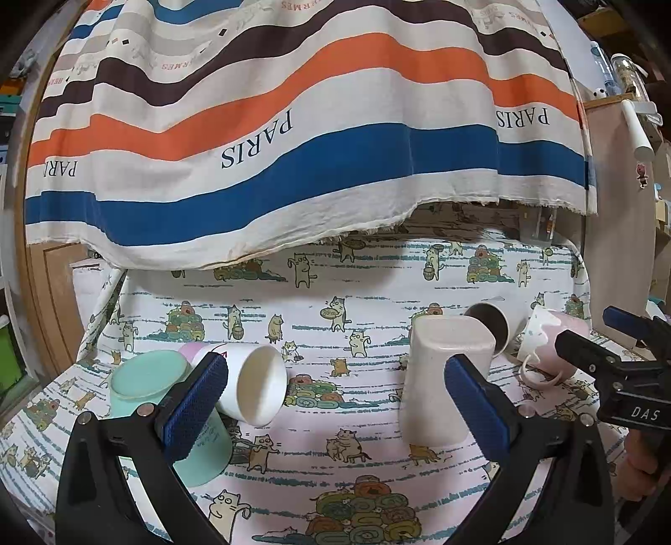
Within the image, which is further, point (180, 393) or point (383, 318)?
point (383, 318)

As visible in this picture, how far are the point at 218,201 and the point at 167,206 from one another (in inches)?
3.19

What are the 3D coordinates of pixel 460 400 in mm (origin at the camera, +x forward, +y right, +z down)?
(89, 52, 50)

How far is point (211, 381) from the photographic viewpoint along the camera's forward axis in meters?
0.092

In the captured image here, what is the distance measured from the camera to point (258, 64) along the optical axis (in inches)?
10.47

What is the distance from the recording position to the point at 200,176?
11.97 inches

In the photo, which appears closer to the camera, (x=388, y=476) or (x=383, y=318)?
(x=388, y=476)

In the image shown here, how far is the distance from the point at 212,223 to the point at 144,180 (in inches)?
5.40

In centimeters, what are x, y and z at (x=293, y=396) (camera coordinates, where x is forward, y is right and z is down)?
(25.6, -4.4, 12.5)

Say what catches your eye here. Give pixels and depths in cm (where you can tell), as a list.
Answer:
- cream square cup (440, 377)
- mint cup (155, 390): 12.6 cm
- white paper cup (256, 390): 24.6 cm

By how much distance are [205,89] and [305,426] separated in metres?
0.459

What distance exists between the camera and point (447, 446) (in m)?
0.176

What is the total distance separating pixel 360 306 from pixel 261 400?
201 mm

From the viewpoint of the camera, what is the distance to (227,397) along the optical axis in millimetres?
183

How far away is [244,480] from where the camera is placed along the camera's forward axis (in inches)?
5.79

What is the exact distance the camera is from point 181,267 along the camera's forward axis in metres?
0.286

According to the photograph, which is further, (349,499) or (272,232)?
(272,232)

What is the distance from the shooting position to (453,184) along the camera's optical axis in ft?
1.027
